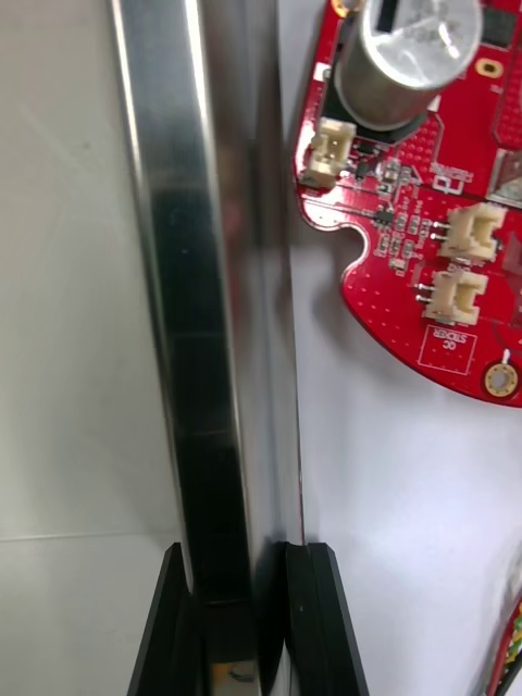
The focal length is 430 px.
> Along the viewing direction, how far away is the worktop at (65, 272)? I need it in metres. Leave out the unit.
0.086
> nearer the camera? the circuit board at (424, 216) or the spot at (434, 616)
circuit board at (424, 216)
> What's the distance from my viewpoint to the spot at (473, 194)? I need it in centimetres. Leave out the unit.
7.1
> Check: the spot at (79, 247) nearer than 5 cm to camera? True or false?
False
